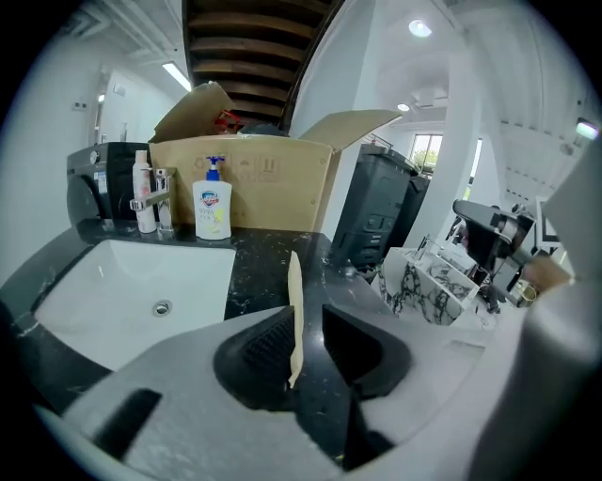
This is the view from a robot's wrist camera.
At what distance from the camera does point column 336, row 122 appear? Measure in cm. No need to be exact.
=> 52 centimetres
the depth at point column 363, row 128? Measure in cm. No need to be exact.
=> 35 centimetres
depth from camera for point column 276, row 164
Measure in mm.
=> 337 millimetres
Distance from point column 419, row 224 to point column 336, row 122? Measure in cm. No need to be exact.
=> 100 centimetres
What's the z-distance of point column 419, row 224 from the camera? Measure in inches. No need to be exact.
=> 38 inches
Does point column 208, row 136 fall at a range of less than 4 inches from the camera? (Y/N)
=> N
